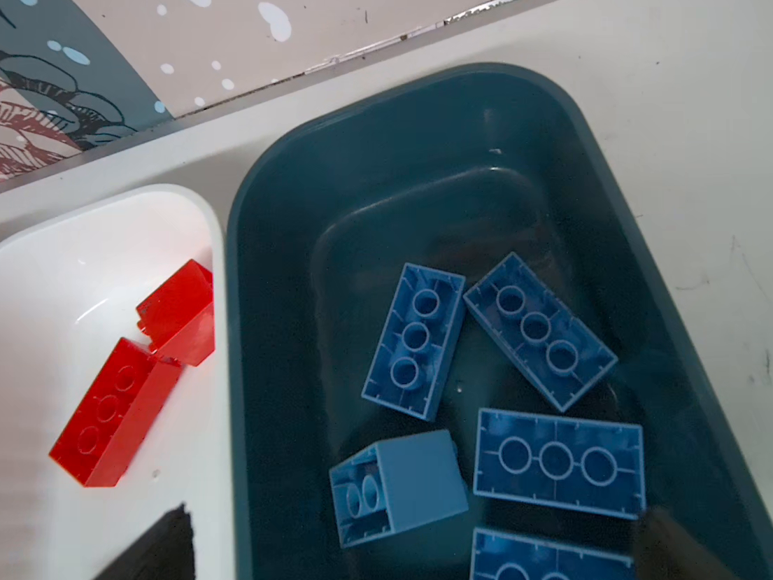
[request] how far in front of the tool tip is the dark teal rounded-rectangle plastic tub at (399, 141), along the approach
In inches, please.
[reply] 7.2
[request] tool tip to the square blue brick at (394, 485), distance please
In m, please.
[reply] 0.095
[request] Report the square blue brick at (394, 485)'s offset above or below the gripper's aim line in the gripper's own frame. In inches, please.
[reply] 2.7 down
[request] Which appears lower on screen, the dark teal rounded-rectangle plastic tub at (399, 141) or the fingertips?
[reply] the fingertips
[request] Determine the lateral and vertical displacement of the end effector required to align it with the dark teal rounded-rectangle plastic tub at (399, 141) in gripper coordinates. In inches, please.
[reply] 0.2 left, 1.2 up
